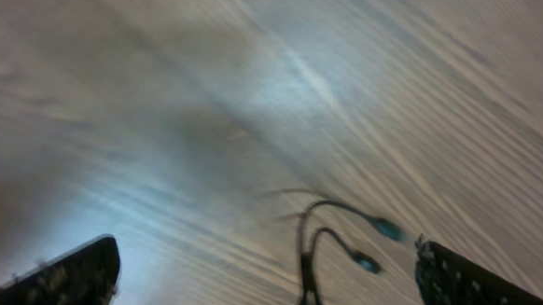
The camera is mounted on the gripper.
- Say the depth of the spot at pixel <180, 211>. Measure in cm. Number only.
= 28.8
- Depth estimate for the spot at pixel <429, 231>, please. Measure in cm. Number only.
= 32.4
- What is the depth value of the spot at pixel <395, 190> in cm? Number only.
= 30.7
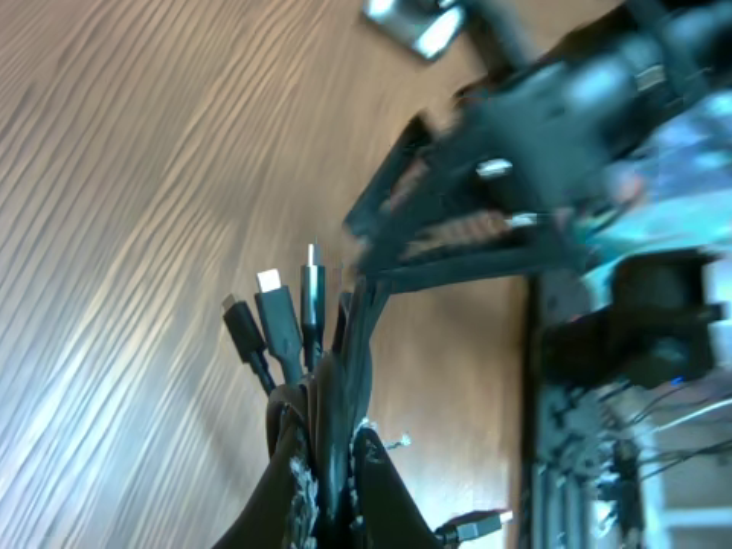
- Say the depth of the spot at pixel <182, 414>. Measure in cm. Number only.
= 33.1
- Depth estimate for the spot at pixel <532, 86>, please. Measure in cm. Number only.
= 17.1
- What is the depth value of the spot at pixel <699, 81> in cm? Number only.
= 20.8
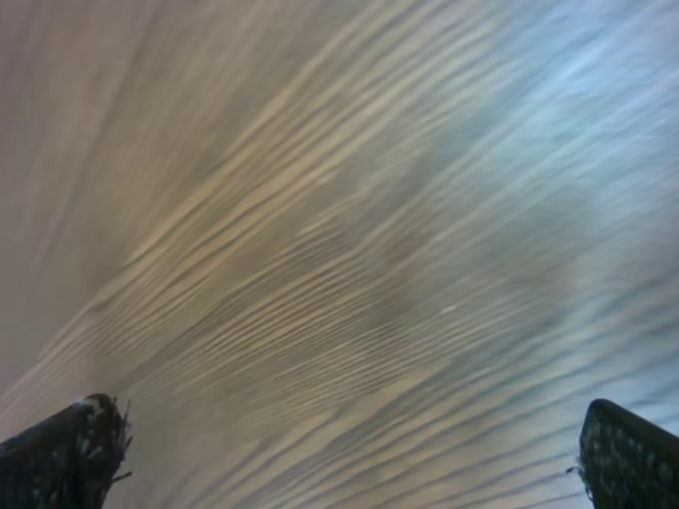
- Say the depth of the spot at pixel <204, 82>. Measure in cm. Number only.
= 27.7
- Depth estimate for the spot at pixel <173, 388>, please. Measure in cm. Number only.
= 35.7
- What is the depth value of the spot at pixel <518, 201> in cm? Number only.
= 18.9
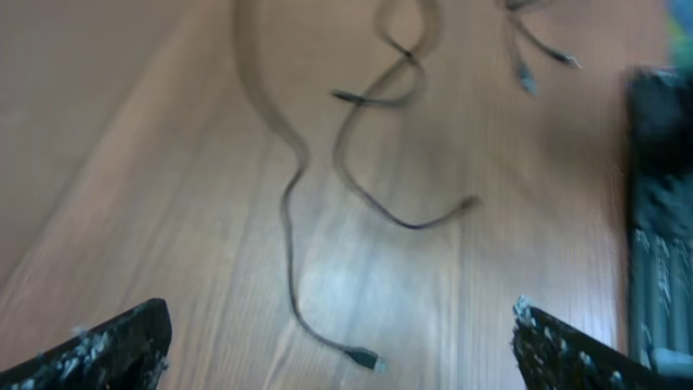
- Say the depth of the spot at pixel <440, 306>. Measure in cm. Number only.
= 41.0
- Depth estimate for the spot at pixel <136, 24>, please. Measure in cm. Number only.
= 56.7
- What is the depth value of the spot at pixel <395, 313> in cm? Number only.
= 41.0
